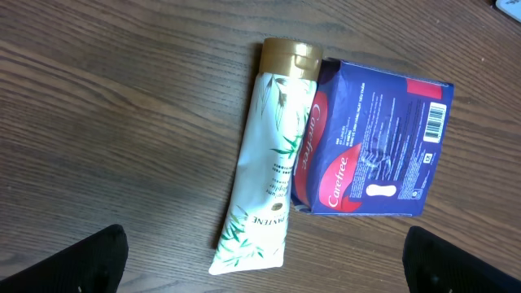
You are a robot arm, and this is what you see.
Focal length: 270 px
(1) If the box @ (364, 170) were picked up and set down at the tube, which way would it have moved across the image: left or right?
Solution: Left.
(2) Down or up in the picture: which way must the tube go to end up at the box @ (364, 170)?
Solution: Up.
(3) So if the arm pushes the gripper 5.9 inches forward, do the fingertips end up past the tube or not? True or false?
Solution: True.
